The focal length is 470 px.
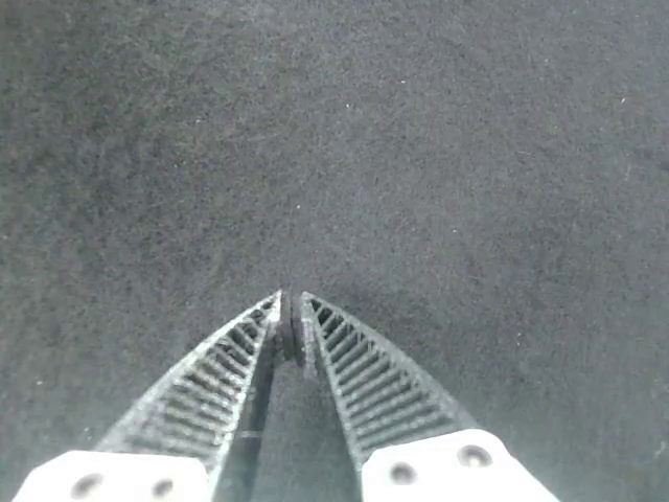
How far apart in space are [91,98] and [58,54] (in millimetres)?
18

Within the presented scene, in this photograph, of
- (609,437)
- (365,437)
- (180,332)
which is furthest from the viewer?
(609,437)

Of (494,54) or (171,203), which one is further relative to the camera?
(494,54)

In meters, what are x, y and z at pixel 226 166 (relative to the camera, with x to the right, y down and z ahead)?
(-0.034, -0.025, 0.157)

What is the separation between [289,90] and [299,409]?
10.7 cm

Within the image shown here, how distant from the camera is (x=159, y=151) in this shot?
0.154m

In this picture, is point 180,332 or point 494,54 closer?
point 180,332

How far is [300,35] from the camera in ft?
0.563

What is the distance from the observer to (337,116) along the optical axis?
0.553 feet

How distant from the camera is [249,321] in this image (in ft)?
0.378

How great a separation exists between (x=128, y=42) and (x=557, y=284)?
17.1 cm

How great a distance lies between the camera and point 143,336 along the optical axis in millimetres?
143

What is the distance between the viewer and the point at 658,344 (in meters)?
0.177

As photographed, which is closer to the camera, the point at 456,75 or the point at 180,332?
the point at 180,332

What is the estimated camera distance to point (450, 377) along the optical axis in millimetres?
159

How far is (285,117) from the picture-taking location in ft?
0.540

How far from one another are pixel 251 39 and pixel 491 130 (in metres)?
0.094

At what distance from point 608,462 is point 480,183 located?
107mm

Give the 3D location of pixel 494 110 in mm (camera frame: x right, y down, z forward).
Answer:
(63, -51, 182)

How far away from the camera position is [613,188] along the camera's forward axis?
7.31 inches

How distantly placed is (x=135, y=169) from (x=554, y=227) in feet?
0.488

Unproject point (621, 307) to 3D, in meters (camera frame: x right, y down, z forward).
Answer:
(0.109, 0.024, 0.177)

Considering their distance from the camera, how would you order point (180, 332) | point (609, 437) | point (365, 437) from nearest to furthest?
point (365, 437)
point (180, 332)
point (609, 437)
